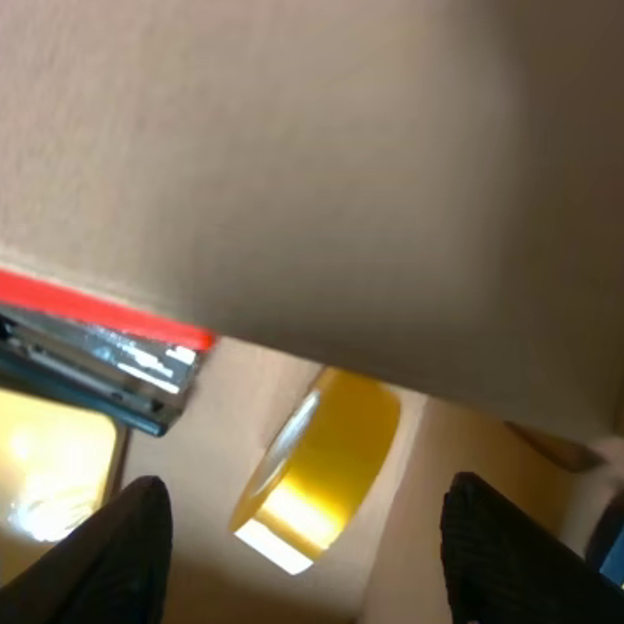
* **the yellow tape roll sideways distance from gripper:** right: 6 millimeters
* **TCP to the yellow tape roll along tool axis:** 39 millimeters
